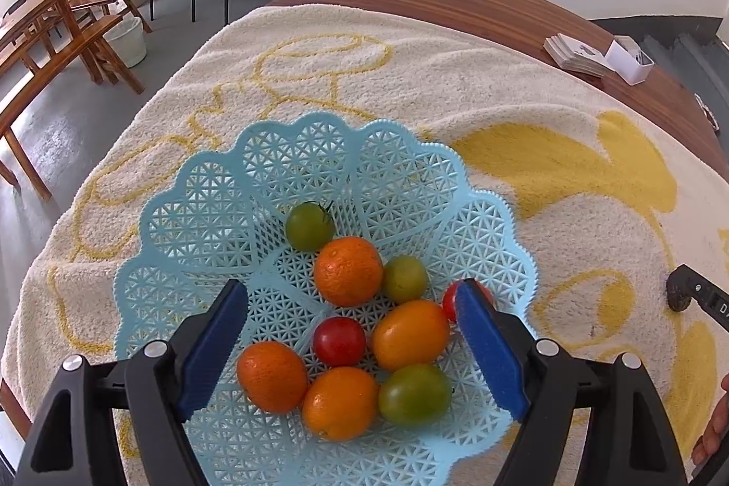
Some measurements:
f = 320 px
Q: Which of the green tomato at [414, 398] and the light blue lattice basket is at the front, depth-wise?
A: The green tomato.
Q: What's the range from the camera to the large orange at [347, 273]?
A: 159 mm.
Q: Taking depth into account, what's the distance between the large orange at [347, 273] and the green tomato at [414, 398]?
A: 70 mm.
